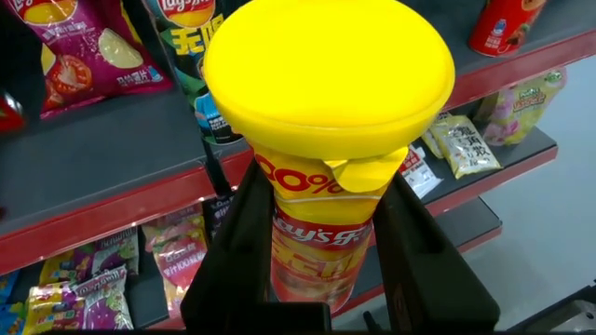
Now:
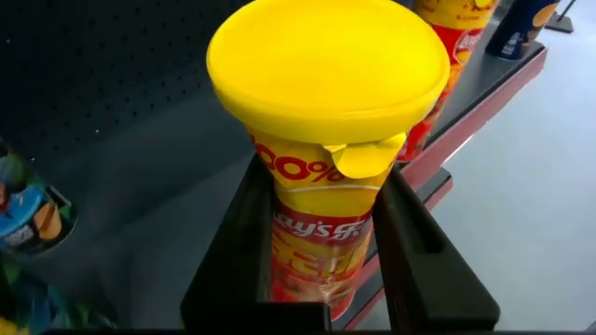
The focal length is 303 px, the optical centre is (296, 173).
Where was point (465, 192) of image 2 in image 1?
[573, 187]
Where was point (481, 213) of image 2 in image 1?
[590, 214]
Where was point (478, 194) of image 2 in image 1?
[591, 193]
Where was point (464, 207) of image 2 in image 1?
[567, 202]
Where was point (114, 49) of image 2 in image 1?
out of view
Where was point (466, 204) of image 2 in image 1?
[571, 200]
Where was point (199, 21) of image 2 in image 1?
out of view
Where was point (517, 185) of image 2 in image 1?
out of view
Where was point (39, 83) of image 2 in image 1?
out of view
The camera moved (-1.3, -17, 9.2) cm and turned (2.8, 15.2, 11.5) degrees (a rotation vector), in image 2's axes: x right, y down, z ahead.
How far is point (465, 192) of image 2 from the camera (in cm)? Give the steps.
Match in image 1: (573, 187)
Lens distortion: small
Corrected for the turn = (573, 187) rotated by (-2.8, -15.2, -11.5) degrees = (451, 159)
Shift in y = 159 - 192 = -33 px
Pixels from centre = 159 - 173 = -14 px
Depth = (focal length · move down - pixels from centre · move ahead) / shift = (303 · (-17) - (-14) · 9.2) / (-33) = (-5151 - (-128.8)) / (-33) = -5022.2 / (-33) = 152.2 cm
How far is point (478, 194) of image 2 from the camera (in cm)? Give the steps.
Match in image 1: (591, 193)
Lens distortion: small
Corrected for the turn = (591, 193) rotated by (-2.8, -15.2, -11.5) degrees = (464, 161)
Shift in y = 161 - 194 = -33 px
Pixels from centre = 161 - 173 = -12 px
Depth = (focal length · move down - pixels from centre · move ahead) / shift = (303 · (-17) - (-12) · 9.2) / (-33) = (-5151 - (-110.4)) / (-33) = -5040.6 / (-33) = 152.7 cm
